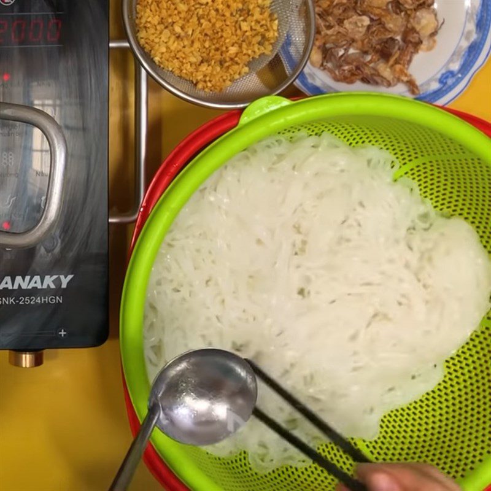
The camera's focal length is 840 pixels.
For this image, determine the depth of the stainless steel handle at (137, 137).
Around 676 mm.

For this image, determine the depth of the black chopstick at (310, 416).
Around 659 mm.

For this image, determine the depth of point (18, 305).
Around 653 mm.

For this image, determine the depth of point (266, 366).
Around 667 mm.

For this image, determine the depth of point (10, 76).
Around 649 mm.

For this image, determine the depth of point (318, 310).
Around 671 mm.

